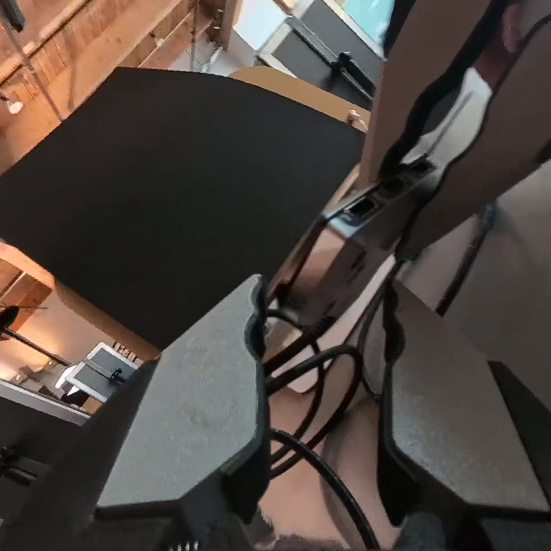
<question>Is the tan backing at [296, 93] or is the switch at [364, 209] the farther one from the camera?
A) the tan backing
B) the switch</question>
<answer>A) the tan backing</answer>
<question>What distance is the spot at pixel [512, 260] from the camera at?
A) 0.397 m
B) 0.252 m
C) 0.159 m</question>
<answer>B) 0.252 m</answer>
<question>Which one is less deep in the scene, the spot at pixel [518, 89] or the spot at pixel [463, 288]?
A) the spot at pixel [518, 89]
B) the spot at pixel [463, 288]</question>
<answer>A) the spot at pixel [518, 89]</answer>
<question>How far does the camera sit from the spot at pixel [523, 133]?
A) 0.123 m
B) 0.037 m
C) 0.082 m
D) 0.055 m</question>
<answer>A) 0.123 m</answer>
<question>Who is nearer to the camera, the spot at pixel [238, 410] or the spot at pixel [19, 196]?
A) the spot at pixel [19, 196]
B) the spot at pixel [238, 410]</question>
<answer>B) the spot at pixel [238, 410]</answer>
<question>Report the depth value at the spot at pixel [216, 423].
A) 0.163 m
B) 0.076 m
C) 0.742 m
D) 0.347 m</question>
<answer>B) 0.076 m</answer>
